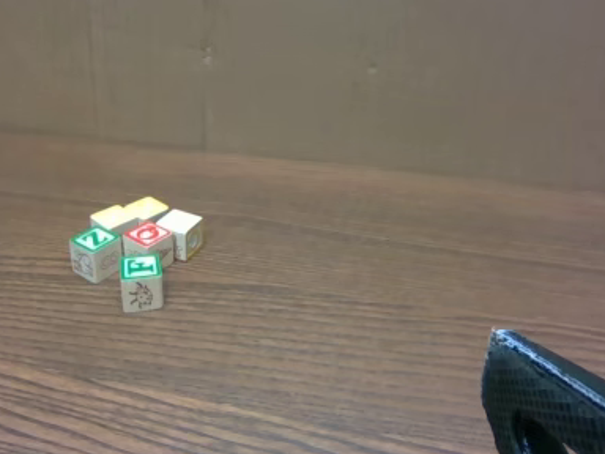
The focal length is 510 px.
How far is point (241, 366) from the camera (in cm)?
33.7
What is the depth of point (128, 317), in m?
0.377
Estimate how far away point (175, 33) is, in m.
0.601
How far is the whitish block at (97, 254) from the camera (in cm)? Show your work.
Actual size: about 4.2 cm
Edges: (70, 258), (122, 251)
Apparent size = sqrt((122 - 70)^2 + (258 - 251)^2) = 52 px
Distance = focal length * actual size / apparent size = 510 * 4.2 / 52 = 41.2 cm
